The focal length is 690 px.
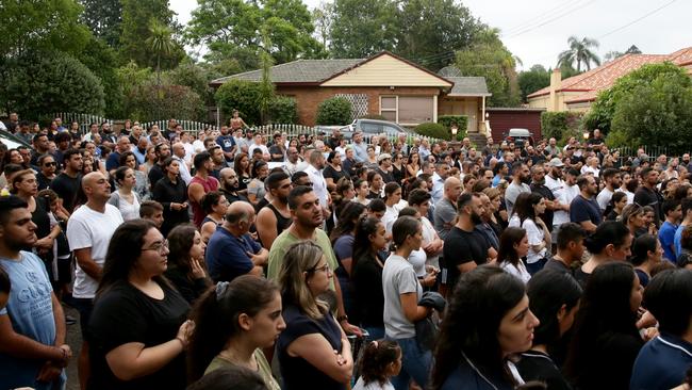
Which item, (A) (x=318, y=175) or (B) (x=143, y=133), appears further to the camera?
(B) (x=143, y=133)

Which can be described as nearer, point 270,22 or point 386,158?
point 386,158

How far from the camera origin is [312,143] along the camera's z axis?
63.4 feet

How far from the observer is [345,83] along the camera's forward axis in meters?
38.5

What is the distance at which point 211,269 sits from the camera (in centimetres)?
591

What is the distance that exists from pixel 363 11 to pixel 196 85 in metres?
40.0

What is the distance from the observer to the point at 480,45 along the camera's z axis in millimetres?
69125

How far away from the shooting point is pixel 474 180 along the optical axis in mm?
11188

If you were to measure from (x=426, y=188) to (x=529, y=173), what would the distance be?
7.83 feet

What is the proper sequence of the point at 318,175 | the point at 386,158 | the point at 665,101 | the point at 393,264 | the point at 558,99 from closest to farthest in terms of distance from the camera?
the point at 393,264 < the point at 318,175 < the point at 386,158 < the point at 665,101 < the point at 558,99

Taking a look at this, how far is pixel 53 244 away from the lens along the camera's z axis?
7.45 metres

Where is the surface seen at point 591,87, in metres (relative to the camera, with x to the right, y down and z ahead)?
(19.72, -8.60, 55.78)

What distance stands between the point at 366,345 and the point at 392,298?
0.44 m

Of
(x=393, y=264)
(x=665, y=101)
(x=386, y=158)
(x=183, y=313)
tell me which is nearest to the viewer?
(x=183, y=313)

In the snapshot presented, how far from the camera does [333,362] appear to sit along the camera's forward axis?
395 centimetres

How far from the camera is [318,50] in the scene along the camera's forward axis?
2537 inches

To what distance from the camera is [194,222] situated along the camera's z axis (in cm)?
888

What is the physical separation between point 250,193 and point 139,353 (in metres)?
6.10

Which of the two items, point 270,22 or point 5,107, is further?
point 270,22

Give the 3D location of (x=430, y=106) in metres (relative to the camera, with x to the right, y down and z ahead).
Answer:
(4.74, -4.98, 38.84)

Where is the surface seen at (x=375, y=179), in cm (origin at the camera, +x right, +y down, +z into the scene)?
(45, -24, 1066)

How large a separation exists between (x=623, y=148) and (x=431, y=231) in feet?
68.7

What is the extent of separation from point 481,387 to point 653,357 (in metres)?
1.15
